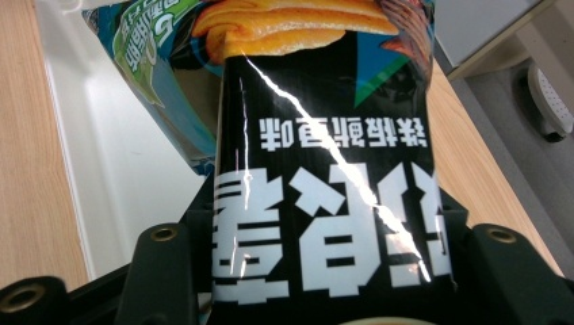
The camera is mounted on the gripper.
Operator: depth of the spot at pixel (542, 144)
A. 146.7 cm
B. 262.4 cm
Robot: A.
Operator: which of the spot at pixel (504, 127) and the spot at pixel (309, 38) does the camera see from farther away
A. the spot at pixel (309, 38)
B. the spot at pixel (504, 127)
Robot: B.
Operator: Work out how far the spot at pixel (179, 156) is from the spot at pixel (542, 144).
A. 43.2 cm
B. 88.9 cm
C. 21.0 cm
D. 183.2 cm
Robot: D.
